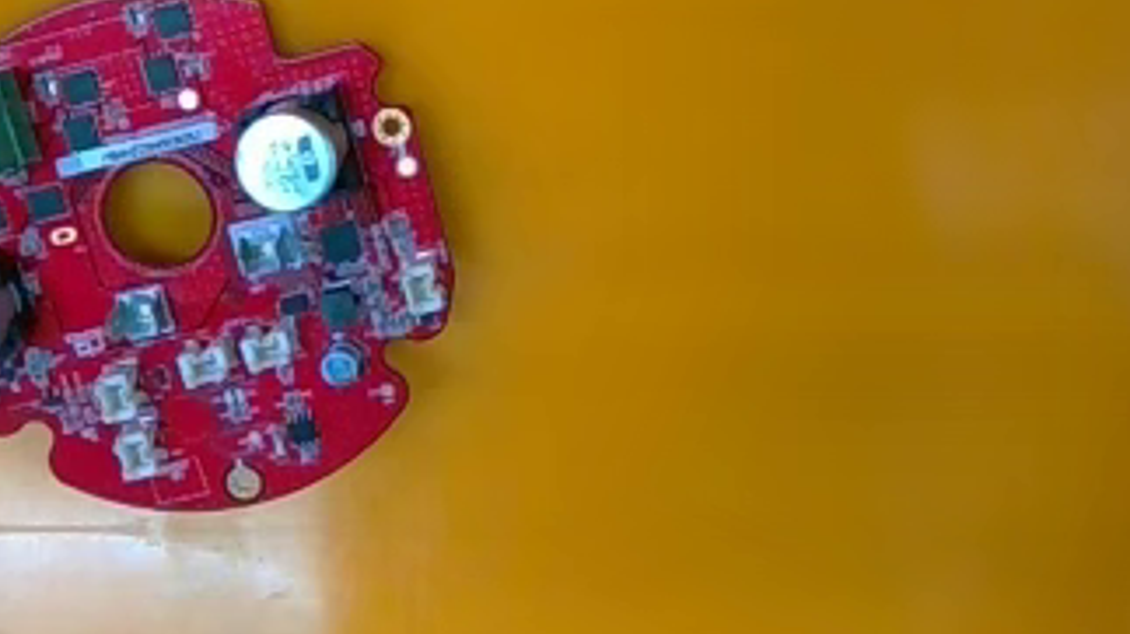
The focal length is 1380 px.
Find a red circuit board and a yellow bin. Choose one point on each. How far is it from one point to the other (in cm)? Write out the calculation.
Red circuit board: pixel (246, 369), depth ~ 23.6 cm
Yellow bin: pixel (900, 218), depth ~ 24.2 cm
Difference in the image plane ~ 11.7 cm
Depth difference = 24.2 - 23.6 = 0.6 cm
Total distance = sqrt(difference in the image plane**2 + depth difference**2) = sqrt(11.7**2 + 0.6**2) = 11.7 cm
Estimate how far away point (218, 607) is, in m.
0.275
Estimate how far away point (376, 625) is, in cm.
27.7
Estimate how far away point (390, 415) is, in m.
0.241
